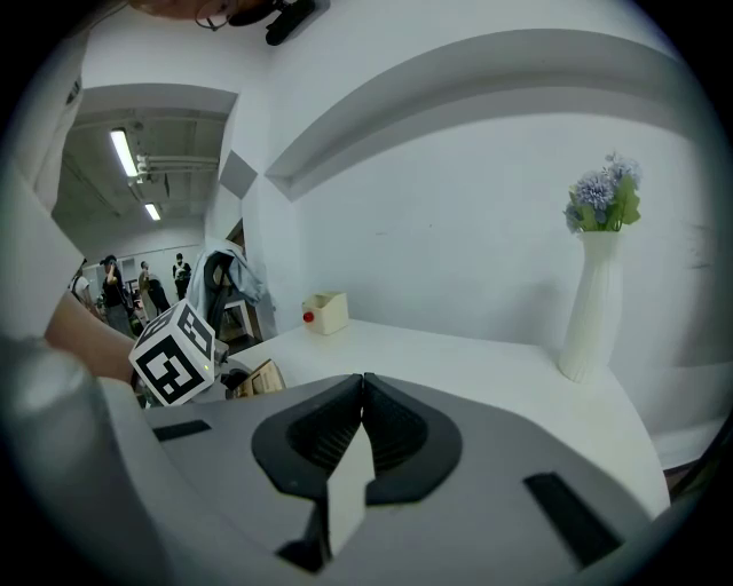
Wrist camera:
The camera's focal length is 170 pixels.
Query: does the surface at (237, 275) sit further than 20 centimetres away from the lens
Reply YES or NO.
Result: YES
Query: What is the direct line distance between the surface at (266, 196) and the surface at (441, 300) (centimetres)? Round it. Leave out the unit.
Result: 98
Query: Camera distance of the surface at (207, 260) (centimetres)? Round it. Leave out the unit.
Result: 47
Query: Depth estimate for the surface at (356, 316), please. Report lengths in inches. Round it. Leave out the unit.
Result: 30
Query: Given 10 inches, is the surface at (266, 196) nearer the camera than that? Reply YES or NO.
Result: NO
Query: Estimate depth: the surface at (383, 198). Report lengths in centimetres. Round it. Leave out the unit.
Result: 56
